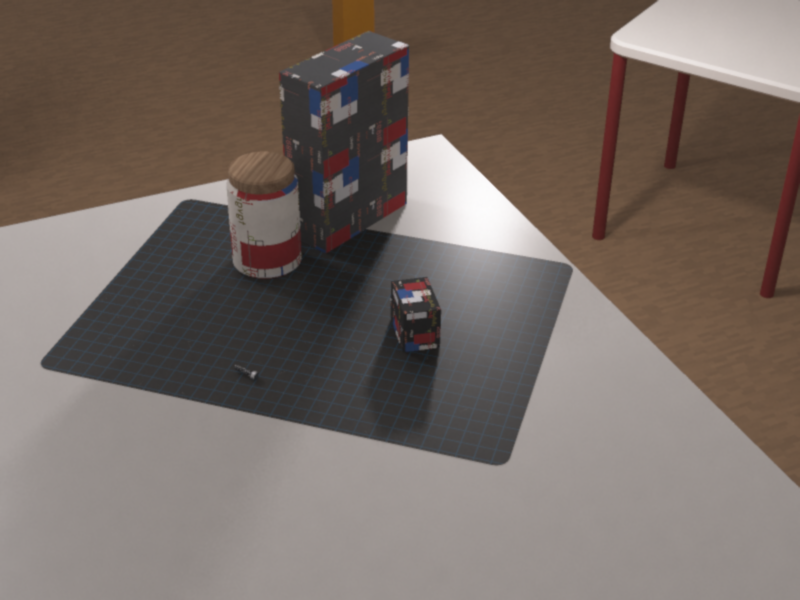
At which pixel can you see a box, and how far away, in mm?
(415,314), 1248 mm

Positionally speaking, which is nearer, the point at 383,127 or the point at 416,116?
the point at 383,127

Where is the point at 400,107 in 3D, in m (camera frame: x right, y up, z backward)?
(0.001, 0.228, -1.428)

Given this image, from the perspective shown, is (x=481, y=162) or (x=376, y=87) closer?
(x=376, y=87)

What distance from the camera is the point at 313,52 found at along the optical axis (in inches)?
133.75

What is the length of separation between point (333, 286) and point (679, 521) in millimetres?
487

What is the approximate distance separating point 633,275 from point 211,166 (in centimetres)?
103.5

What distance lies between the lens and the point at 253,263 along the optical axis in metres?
1.365

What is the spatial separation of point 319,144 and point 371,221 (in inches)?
6.33

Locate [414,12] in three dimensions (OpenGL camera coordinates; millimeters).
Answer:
(44, 868, -3637)

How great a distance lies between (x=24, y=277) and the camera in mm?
1383

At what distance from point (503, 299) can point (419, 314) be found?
0.143m

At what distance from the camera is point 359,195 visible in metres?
1.433

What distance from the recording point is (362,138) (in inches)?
54.89

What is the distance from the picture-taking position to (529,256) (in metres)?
1.426

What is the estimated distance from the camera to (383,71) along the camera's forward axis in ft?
4.514

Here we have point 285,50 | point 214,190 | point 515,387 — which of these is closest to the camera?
point 515,387

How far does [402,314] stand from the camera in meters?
1.250
